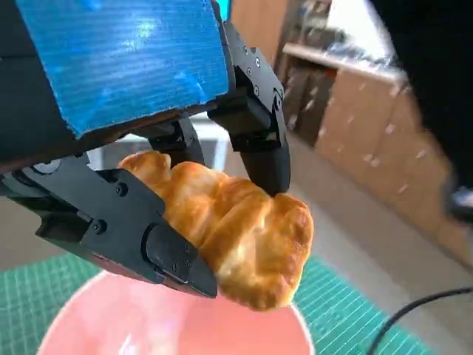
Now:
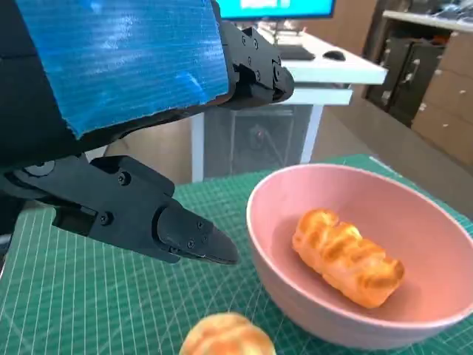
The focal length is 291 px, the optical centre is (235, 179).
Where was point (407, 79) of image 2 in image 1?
[308, 107]
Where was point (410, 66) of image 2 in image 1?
[309, 97]
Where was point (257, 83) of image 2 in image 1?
on the gripper
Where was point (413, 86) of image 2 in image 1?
[313, 114]
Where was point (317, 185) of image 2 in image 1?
hidden
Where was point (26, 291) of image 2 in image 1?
out of view
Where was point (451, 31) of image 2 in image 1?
[337, 69]
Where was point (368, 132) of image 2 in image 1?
hidden
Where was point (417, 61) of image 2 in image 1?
[314, 93]
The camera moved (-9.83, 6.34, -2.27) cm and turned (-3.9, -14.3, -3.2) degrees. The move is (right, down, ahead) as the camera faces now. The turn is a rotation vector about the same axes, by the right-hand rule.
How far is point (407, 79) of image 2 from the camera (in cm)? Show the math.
In image 1: (308, 107)
Lens distortion: small
With the camera's turn undone = (308, 107) rotated by (3.9, 14.3, 3.2) degrees = (400, 84)
Parallax in x = 400 − 407 = -7 px, too small to triangulate
Depth ≈ 263.0 cm
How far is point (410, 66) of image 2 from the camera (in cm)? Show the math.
In image 1: (309, 97)
Lens distortion: small
With the camera's turn undone = (309, 97) rotated by (3.9, 14.3, 3.2) degrees = (402, 72)
Parallax in x = 402 − 410 = -8 px, too small to triangulate
Depth ≈ 258.9 cm
